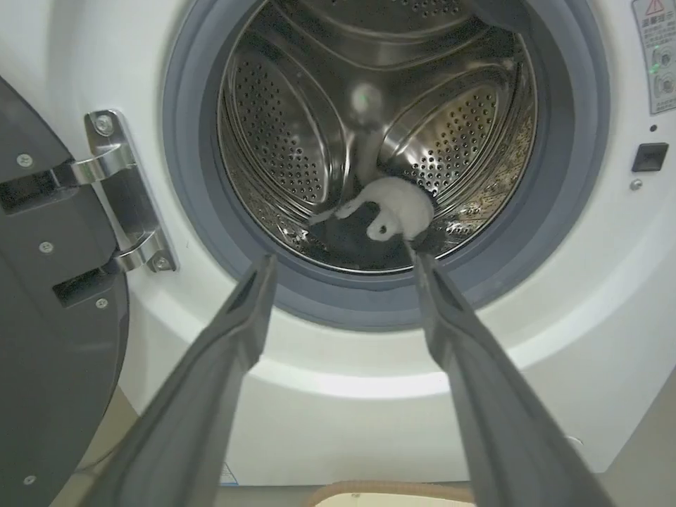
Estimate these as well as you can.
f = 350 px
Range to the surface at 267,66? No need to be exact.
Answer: About 58 centimetres.
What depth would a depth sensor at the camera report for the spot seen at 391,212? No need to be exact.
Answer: About 57 centimetres.
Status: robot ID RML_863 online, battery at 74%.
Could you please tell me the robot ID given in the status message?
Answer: The robot ID is RML_863.
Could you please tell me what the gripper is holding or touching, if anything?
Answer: The gripper does not appear to be holding anything.
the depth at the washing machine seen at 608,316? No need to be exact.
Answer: About 31 centimetres.
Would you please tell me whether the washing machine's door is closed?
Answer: No, it is open.
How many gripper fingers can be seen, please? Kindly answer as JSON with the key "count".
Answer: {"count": 2}
